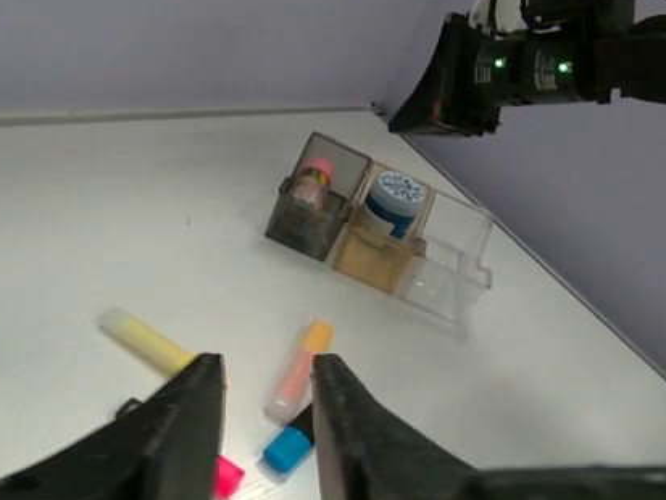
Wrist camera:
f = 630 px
In this picture, how far from the camera is pixel (489, 313)? Report lengths in inches.
Answer: Approx. 29.5 inches.
what is distance between pixel (33, 425) and pixel (260, 425)
Report lengths in inches.
Answer: Approx. 6.8 inches.
Find which of pixel (76, 397) and pixel (276, 50) lies farther from the camera.
Answer: Pixel (276, 50).
From this vantage point, how far off is pixel (260, 425)? Report lengths in inches.
Answer: Approx. 19.8 inches.
